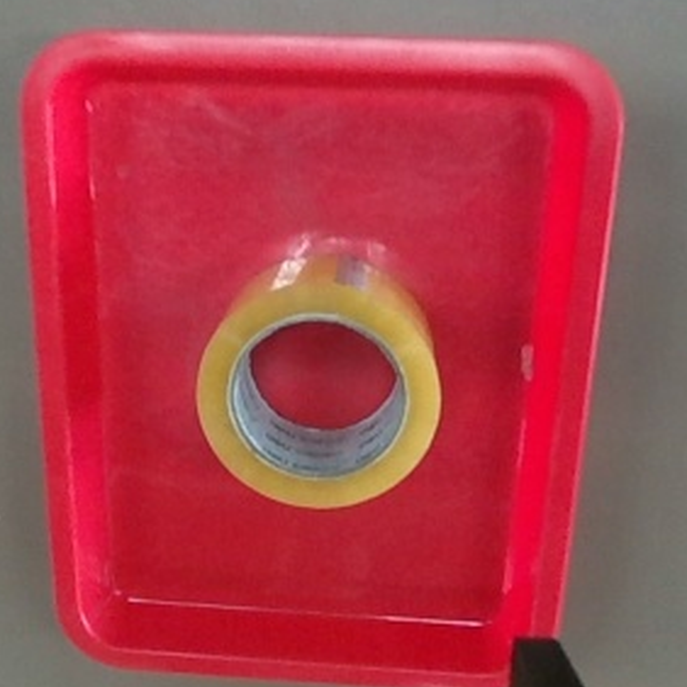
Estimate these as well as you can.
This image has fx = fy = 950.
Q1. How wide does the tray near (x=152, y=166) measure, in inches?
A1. That'd be about 10.6 inches.

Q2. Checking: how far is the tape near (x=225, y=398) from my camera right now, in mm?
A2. Roughly 435 millimeters.

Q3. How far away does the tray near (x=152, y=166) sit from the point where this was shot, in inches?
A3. It's 17.9 inches away.

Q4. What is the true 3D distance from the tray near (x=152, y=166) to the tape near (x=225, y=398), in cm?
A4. I get 11.8 centimeters.

